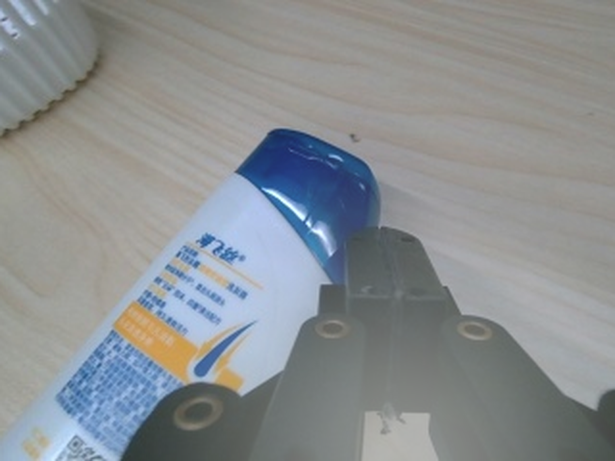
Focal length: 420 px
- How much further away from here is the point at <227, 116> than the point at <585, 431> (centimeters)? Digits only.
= 13.2
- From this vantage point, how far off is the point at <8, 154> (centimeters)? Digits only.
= 19.1
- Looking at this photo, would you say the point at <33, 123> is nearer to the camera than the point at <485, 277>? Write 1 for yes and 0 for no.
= 0
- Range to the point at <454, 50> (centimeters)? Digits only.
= 17.3
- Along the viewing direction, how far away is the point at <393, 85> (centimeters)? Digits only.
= 17.0
